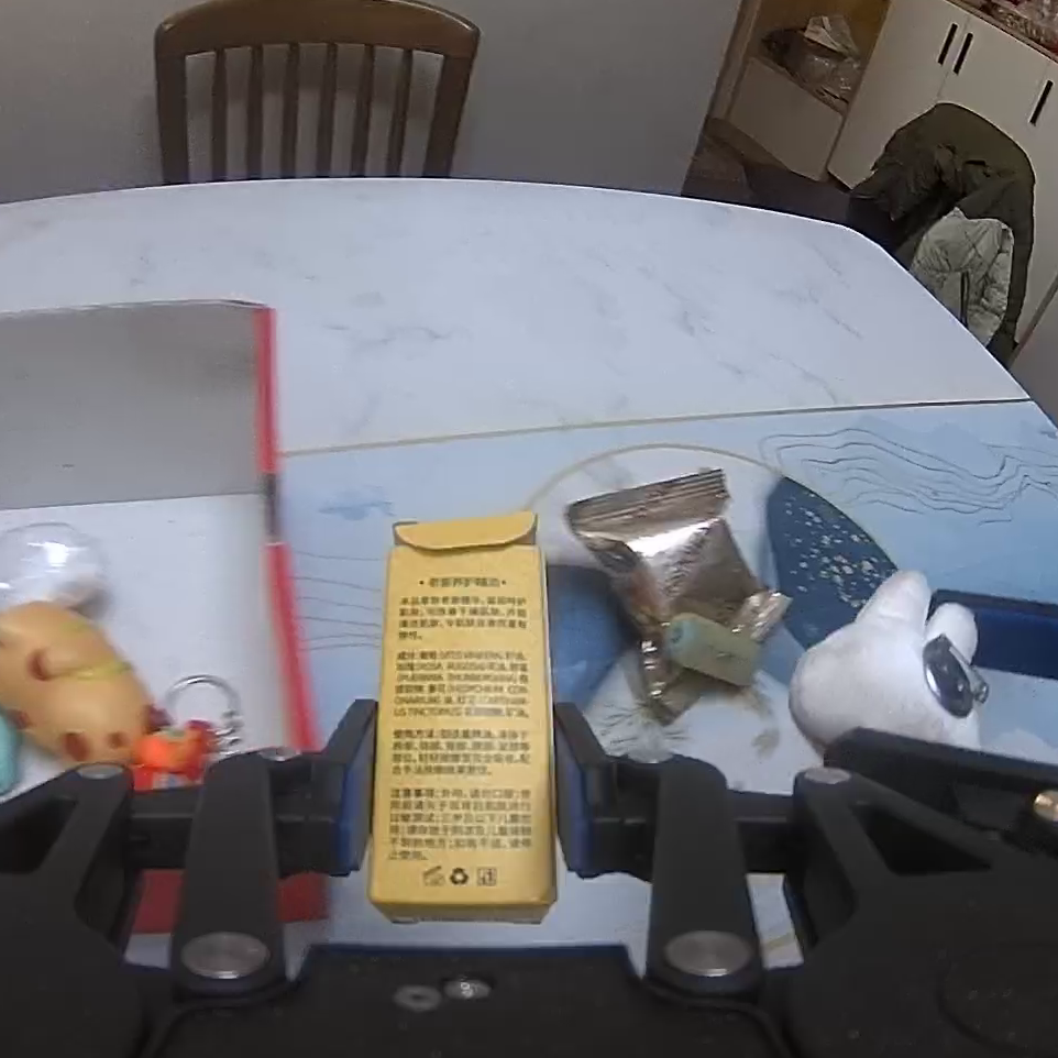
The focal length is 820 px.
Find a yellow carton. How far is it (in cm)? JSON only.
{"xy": [463, 697], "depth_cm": 14.6}
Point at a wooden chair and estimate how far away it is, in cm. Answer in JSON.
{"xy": [312, 87], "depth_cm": 103.0}
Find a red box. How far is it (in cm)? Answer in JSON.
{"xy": [176, 566], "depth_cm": 33.9}
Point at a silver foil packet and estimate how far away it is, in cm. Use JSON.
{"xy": [670, 565], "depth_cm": 33.6}
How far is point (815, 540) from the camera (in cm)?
42.2
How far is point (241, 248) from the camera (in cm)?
51.1
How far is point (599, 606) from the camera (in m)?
0.368
